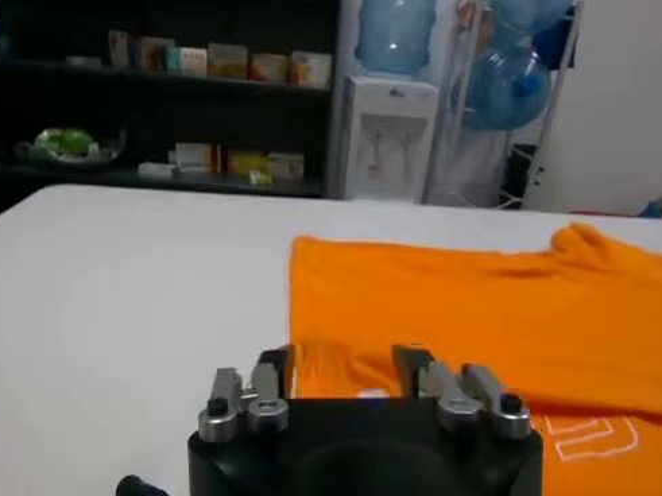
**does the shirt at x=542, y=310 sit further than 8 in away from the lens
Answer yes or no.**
yes

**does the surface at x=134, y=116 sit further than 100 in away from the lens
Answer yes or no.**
no

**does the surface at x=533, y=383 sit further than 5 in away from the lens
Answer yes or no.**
yes

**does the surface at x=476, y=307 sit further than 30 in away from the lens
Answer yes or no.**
no

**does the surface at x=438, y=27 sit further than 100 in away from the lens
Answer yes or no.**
no

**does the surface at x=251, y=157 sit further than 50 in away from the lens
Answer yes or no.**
yes

